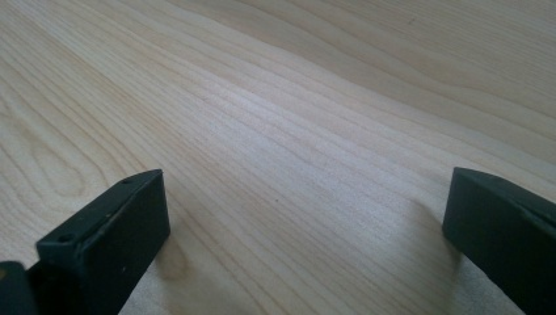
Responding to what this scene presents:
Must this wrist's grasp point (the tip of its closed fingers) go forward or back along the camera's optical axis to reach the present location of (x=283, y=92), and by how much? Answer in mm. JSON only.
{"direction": "forward", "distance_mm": 39}

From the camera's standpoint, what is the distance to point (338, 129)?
0.141 meters

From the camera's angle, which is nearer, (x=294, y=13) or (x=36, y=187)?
(x=36, y=187)

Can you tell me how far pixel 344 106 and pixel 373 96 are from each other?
17mm

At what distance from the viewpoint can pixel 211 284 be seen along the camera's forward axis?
0.355 feet

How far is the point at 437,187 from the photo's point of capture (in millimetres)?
127

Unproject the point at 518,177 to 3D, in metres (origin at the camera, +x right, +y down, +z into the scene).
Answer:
(0.109, 0.009, 0.128)

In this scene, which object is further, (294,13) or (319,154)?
(294,13)

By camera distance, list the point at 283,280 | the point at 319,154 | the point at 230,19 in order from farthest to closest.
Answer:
1. the point at 230,19
2. the point at 319,154
3. the point at 283,280

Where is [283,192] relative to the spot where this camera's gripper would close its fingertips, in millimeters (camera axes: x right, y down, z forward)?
(-6, 9, 13)

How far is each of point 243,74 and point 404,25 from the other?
0.346 ft

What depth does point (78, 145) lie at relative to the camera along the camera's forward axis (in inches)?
5.38

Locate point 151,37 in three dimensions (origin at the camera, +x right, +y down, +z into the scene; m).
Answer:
(-0.077, -0.073, 0.173)

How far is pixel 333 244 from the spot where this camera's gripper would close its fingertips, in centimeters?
3.2

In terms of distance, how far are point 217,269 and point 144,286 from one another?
28 millimetres

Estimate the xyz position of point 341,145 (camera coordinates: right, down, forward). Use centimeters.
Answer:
(3.1, -0.6, 13.7)

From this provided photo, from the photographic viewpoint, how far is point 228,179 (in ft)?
0.422

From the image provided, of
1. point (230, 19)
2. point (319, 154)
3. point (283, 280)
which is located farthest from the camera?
point (230, 19)

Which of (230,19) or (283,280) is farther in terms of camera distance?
(230,19)

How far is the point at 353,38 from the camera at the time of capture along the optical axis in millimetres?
171

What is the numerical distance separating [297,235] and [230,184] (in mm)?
37

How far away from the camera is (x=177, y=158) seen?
134mm

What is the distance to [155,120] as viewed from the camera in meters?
0.143

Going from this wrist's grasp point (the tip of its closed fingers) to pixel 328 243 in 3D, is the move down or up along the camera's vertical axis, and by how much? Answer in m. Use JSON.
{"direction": "down", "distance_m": 0.028}

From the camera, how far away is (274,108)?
0.146 m

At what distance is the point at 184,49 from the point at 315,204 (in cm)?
11.9

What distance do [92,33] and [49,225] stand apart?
120 mm
